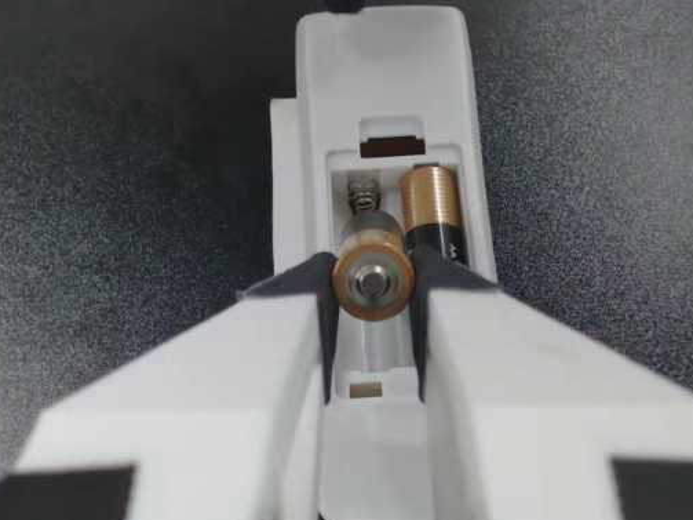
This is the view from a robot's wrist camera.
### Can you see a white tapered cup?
no

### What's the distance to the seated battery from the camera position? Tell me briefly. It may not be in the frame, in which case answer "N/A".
Roughly 21.1 centimeters.

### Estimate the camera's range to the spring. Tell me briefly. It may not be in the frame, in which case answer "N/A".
About 22.0 centimeters.

